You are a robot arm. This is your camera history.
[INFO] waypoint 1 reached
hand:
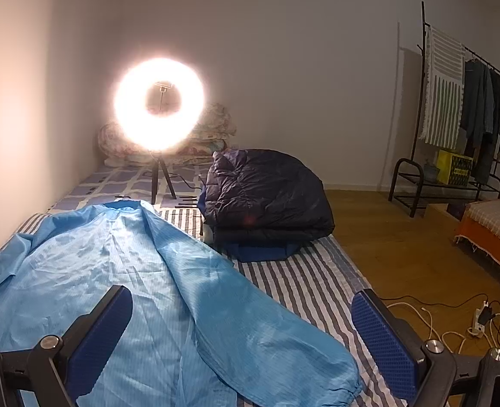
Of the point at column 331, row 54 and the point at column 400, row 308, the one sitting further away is the point at column 331, row 54.
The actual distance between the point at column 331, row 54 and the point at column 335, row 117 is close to 0.51 metres.
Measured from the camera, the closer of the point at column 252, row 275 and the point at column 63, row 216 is the point at column 252, row 275.
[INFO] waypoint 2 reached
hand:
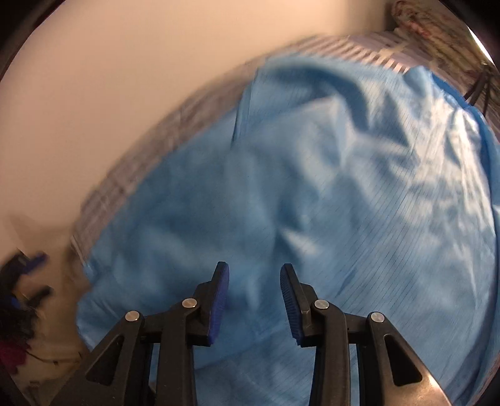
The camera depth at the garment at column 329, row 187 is 0.16 metres.
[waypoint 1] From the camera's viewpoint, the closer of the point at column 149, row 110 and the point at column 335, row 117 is the point at column 149, row 110.
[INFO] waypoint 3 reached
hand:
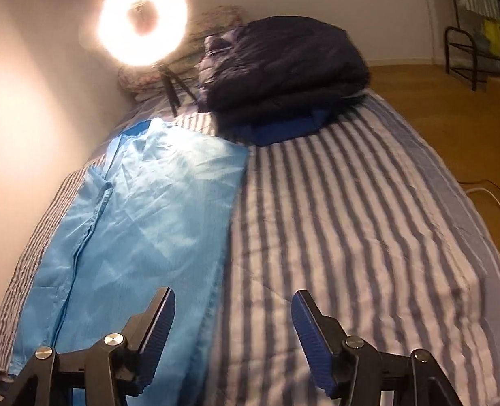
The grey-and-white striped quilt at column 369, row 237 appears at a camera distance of 0.23 metres.
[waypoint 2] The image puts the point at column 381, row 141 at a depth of 0.17 metres.
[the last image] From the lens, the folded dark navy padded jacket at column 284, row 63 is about 0.35 metres away.
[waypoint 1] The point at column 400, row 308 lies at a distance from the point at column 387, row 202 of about 1.21 metres.
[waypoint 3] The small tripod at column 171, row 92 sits 0.75 metres from the camera.
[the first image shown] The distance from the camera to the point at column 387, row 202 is 1.95 metres.
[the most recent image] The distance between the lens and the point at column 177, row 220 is 0.34 metres.
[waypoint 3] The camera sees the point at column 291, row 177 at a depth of 0.34 metres.
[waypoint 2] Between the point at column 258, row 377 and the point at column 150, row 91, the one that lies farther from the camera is the point at column 150, row 91.
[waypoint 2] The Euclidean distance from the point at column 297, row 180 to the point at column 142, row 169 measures 0.20 metres.
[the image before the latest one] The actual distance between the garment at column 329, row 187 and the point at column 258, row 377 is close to 0.18 metres.
